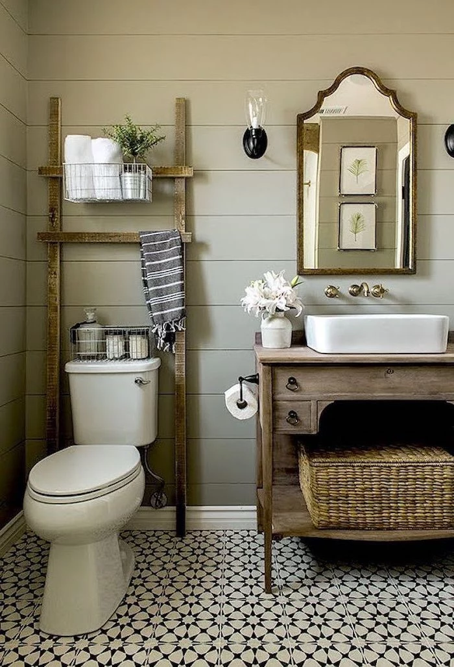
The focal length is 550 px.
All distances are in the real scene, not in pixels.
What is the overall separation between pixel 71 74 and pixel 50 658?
231cm

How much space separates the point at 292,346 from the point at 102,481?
987 millimetres

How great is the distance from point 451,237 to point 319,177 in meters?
0.66

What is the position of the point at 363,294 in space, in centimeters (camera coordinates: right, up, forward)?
(61, 18, 246)

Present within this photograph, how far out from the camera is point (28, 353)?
8.35 ft

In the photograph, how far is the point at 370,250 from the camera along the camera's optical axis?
8.09 ft

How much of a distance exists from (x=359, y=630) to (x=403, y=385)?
83 centimetres

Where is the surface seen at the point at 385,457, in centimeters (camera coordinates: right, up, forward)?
(60, -47, 209)

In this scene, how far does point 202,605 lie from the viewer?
6.35 ft

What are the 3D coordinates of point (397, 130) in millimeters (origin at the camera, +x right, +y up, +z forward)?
(757, 901, 2434)

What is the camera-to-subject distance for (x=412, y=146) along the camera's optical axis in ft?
7.98

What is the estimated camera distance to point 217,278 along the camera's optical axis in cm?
252

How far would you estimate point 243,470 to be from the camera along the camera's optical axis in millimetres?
2576

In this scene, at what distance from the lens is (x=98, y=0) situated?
2.47 meters

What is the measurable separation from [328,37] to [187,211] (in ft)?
3.26

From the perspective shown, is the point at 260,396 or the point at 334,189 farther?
the point at 334,189

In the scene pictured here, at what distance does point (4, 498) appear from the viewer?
2.36 metres

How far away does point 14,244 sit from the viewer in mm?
2391

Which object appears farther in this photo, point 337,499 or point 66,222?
point 66,222

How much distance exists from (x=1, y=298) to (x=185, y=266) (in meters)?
0.80
